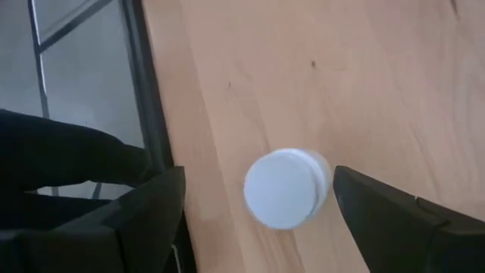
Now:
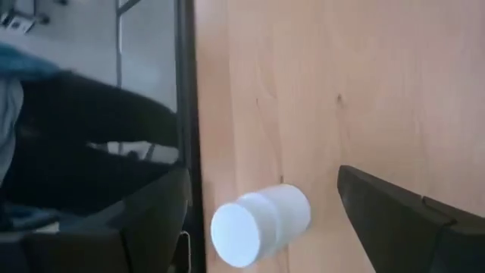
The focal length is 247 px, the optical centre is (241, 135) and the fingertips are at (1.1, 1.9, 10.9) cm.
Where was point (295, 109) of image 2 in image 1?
[270, 84]
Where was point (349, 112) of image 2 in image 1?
[326, 74]
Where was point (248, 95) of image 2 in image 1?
[218, 81]
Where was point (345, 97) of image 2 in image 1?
[318, 61]
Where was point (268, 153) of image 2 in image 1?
[251, 133]
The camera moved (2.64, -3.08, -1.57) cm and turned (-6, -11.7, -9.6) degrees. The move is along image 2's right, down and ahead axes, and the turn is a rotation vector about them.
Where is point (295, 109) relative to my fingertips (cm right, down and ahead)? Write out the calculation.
Match in image 1: (270, 84)
Lens distortion: small
Without the rotation = (270, 84) rotated by (6, 11.7, 9.6) degrees = (336, 64)
Parallax in y = 64 - 109 = -45 px
Pixels from centre = 64 - 135 = -71 px
Depth = (focal length * move down - pixels from centre * move ahead) / parallax = (247 * (-3.08) - (-71) * (-1.57)) / (-45) = (-760.76 - 111.47) / (-45) = -872.23 / (-45) = 19.4 cm
Right of the camera = (x - centre x) * depth / focal length = (295 - 241) * 19.4 / 247 = 4.2 cm
Down from the camera = (y - centre y) * depth / focal length = (109 - 135) * 19.4 / 247 = -2.0 cm
Offset = (right, down, depth) - fingertips = (4.2, -2.0, 19.4) - (1.1, 1.9, 10.9) = (3.1, -3.9, 8.5) cm
Would the fingertips close on that exact spot? no
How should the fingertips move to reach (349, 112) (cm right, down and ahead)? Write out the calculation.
Match in image 1: (326, 74)
Lens distortion: small
Without the rotation = (326, 74) rotated by (6, 11.7, 9.6) degrees = (404, 60)
Parallax in x = 404 - 349 = 55 px
Pixels from centre = 404 - 241 = 163 px
Depth = (focal length * move right - pixels from centre * move ahead) / parallax = (247 * 2.64 - 163 * (-1.57)) / 55 = (652.08 - (-255.91)) / 55 = 907.99 / 55 = 16.5 cm
Right of the camera = (x - centre x) * depth / focal length = (349 - 241) * 16.5 / 247 = 7.2 cm
Down from the camera = (y - centre y) * depth / focal length = (112 - 135) * 16.5 / 247 = -1.5 cm
Offset = (right, down, depth) - fingertips = (7.2, -1.5, 16.5) - (1.1, 1.9, 10.9) = (6.1, -3.4, 5.6) cm
Would the fingertips close on that exact spot? no
